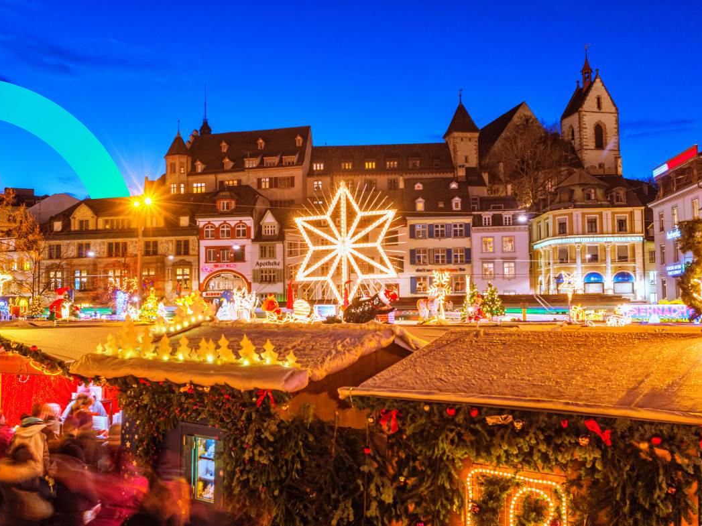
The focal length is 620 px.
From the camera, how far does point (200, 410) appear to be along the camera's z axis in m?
7.32

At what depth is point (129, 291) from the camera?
4761cm

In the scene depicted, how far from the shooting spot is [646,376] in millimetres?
5438

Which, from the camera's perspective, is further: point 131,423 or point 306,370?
point 131,423

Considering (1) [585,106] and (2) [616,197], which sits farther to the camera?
(1) [585,106]

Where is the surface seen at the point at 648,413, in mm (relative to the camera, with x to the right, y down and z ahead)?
(2187, 1111, 4629)

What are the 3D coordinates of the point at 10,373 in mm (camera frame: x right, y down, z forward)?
(-7054, 2291, 12851)

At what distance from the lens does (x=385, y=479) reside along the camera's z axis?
5985mm

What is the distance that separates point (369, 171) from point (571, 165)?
26492mm

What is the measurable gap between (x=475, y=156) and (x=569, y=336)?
6381cm

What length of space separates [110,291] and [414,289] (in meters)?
25.0

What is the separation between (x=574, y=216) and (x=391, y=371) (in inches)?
1886

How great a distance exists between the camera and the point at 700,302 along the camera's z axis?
715 centimetres

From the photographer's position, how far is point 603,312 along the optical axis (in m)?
29.3

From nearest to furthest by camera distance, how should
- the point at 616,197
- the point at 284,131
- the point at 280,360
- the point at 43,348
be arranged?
1. the point at 280,360
2. the point at 43,348
3. the point at 616,197
4. the point at 284,131

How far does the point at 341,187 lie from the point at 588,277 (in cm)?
4411

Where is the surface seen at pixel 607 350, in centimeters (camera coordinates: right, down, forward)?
(261, 89, 638)

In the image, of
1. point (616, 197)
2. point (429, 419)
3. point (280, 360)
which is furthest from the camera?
point (616, 197)

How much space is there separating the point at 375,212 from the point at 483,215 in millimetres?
40748

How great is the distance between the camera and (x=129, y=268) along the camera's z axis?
53423mm

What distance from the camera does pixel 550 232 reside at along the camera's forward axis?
5202 centimetres

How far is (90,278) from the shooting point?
53.8 m

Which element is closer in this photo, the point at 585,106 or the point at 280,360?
the point at 280,360
